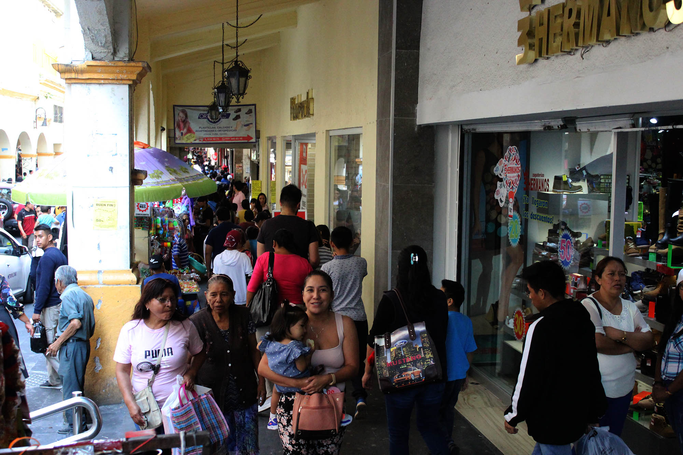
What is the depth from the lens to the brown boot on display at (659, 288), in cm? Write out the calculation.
Opposite edges: (645, 301), (675, 276)
Physical span across the view ≈ 29.7 cm
Span in the image = √((675 − 645)² + (301 − 276)²) = 39 px
Focal length ≈ 630 px
Depth = focal length × physical span ÷ span in the image = 630 × 29.7 ÷ 39 = 479.8 cm
